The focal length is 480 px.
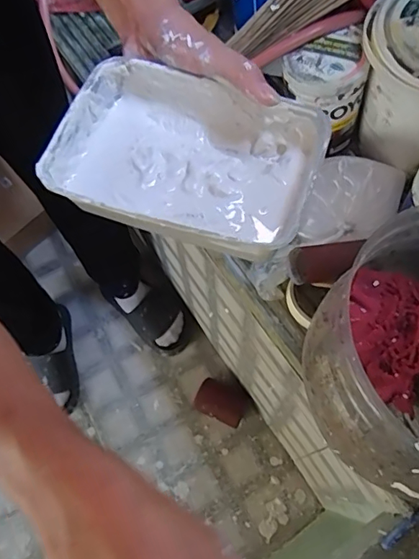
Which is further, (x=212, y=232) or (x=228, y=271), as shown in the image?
(x=228, y=271)

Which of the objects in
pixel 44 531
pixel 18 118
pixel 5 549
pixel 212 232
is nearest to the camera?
pixel 44 531

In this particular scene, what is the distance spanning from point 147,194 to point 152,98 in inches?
3.15

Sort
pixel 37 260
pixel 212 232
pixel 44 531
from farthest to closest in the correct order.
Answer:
pixel 37 260, pixel 212 232, pixel 44 531

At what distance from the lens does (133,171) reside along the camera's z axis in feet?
1.080

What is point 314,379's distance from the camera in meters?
0.454

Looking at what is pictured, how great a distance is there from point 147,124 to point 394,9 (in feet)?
1.191

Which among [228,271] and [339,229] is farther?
[228,271]

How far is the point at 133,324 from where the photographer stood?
1141 mm

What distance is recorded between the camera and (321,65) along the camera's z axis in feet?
1.859

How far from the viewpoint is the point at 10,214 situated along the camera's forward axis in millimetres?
1207

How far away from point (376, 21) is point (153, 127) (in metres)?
0.350

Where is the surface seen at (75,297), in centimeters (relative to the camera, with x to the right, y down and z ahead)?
(-33.6, 4.6, 120.3)

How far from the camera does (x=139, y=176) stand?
0.327 m

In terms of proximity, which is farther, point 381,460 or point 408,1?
point 408,1

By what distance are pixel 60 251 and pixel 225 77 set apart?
100.8 centimetres

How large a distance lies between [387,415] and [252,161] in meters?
0.210

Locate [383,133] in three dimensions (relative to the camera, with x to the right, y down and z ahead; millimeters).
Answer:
(223, -187, 607)

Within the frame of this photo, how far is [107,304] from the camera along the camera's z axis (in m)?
1.199

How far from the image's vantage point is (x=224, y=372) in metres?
1.114

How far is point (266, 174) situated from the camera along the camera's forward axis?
32.9cm

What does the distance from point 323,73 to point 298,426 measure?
1.778ft

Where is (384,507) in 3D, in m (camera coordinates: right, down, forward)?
(0.211, 0.274, 0.572)
